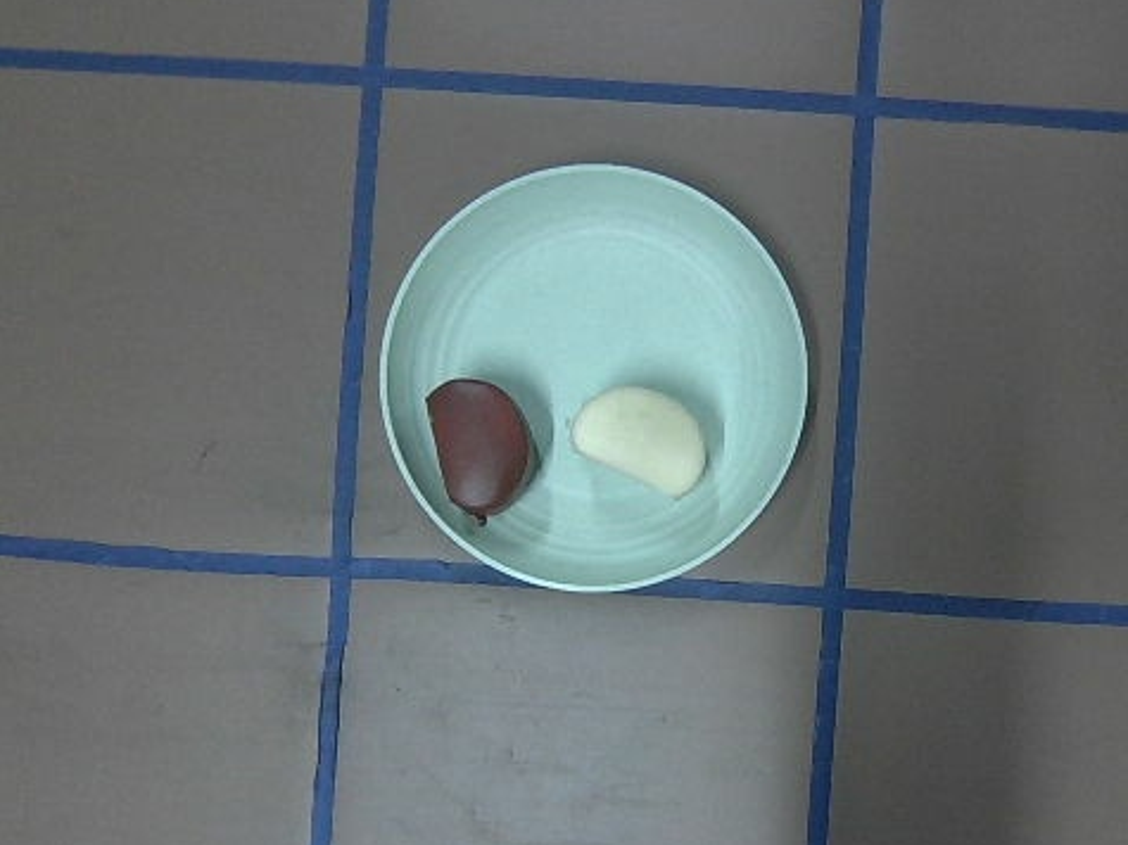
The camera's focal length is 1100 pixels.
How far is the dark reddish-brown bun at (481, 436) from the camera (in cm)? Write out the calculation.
Actual span ≈ 6.1 cm
Edges: (468, 381), (500, 510)
Span in the image = √((500 − 468)² + (510 − 381)²) = 133 px
Distance from the camera = focal length × actual span ÷ span in the image = 1100 × 6.1 ÷ 133 = 50.5 cm
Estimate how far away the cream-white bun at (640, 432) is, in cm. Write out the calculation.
Actual span ≈ 6.2 cm
Edges: (583, 405), (705, 464)
Span in the image = √((705 − 583)² + (464 − 405)²) = 136 px
Distance from the camera = focal length × actual span ÷ span in the image = 1100 × 6.2 ÷ 136 = 50.1 cm
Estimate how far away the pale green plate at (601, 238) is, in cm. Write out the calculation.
Actual span ≈ 20.2 cm
Edges: (385, 431), (800, 327)
Span in the image = √((800 − 385)² + (431 − 327)²) = 428 px
Distance from the camera = focal length × actual span ÷ span in the image = 1100 × 20.2 ÷ 428 = 51.9 cm
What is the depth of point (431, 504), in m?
0.517
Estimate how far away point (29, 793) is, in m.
0.545
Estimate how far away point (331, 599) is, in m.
0.543
